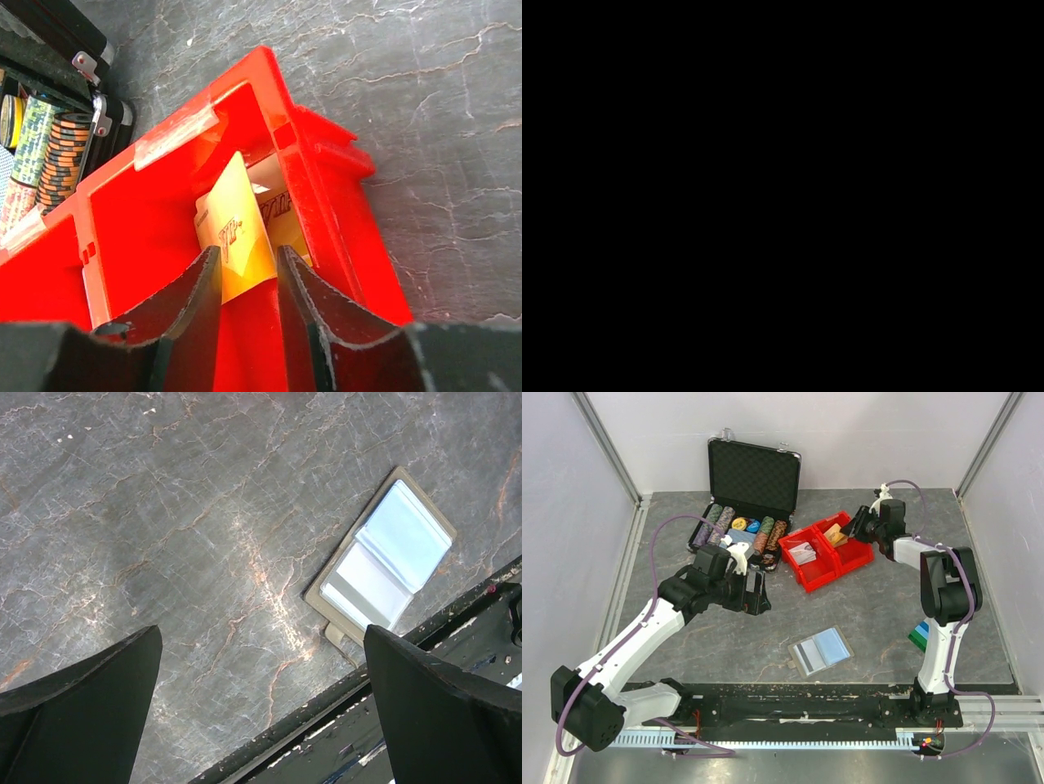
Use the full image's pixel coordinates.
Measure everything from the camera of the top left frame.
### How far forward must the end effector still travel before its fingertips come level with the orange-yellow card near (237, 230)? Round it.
2 centimeters

